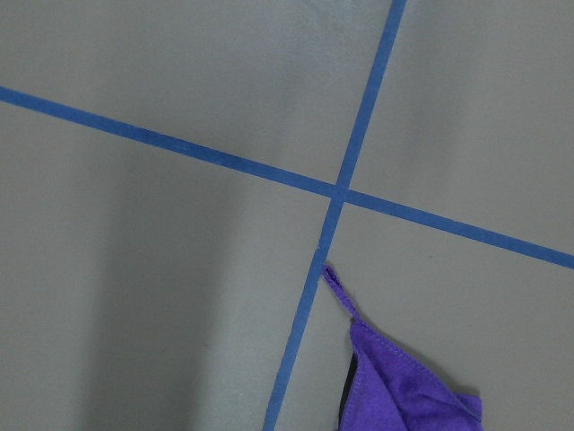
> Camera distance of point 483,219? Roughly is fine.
32 centimetres
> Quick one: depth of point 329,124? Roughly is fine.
31 centimetres
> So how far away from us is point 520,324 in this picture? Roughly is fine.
32 centimetres
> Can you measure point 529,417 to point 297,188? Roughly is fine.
26 centimetres
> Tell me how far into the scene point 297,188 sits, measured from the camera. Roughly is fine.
31 centimetres
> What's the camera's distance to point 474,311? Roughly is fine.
32 centimetres
